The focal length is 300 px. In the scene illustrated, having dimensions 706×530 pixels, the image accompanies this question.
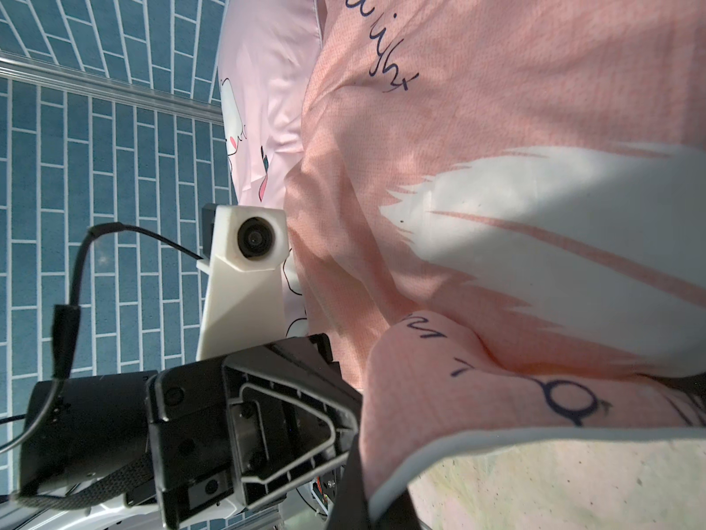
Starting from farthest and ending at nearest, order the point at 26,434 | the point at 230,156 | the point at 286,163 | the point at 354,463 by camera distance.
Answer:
the point at 230,156
the point at 286,163
the point at 26,434
the point at 354,463

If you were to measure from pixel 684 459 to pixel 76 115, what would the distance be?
1035mm

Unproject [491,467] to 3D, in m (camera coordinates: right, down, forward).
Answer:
(0.120, 0.162, 0.249)

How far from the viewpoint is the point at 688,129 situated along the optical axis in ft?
0.270

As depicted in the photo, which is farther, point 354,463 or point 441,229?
point 441,229

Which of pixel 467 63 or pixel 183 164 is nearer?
pixel 467 63

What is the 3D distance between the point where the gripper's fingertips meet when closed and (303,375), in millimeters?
46

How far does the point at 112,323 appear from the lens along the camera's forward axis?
2.247 ft

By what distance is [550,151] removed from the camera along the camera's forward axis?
10.5 cm

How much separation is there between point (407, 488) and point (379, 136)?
17.2 centimetres

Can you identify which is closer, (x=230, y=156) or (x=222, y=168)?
(x=230, y=156)

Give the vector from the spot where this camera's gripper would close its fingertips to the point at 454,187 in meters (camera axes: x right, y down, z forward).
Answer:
(0.044, -0.086, 0.043)

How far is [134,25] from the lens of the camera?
572mm

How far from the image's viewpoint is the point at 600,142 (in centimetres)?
9.4

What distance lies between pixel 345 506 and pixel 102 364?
32.84 inches

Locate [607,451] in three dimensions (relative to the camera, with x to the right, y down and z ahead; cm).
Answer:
(16.1, 11.0, 18.1)

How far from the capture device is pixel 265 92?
413mm

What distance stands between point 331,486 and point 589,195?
21.40 inches

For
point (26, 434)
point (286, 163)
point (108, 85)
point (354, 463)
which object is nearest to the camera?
point (354, 463)

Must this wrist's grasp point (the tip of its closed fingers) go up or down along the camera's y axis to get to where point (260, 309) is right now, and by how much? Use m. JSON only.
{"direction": "up", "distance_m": 0.030}

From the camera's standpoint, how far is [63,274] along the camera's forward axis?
64.9cm

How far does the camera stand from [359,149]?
0.662 ft

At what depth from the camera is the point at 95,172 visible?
2.270 feet

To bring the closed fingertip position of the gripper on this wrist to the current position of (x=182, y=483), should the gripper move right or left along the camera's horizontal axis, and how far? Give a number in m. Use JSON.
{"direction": "left", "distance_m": 0.078}

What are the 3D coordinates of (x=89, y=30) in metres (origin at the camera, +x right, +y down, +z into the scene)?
(-0.492, -0.408, 0.577)

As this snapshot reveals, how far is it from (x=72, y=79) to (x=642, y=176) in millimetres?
972
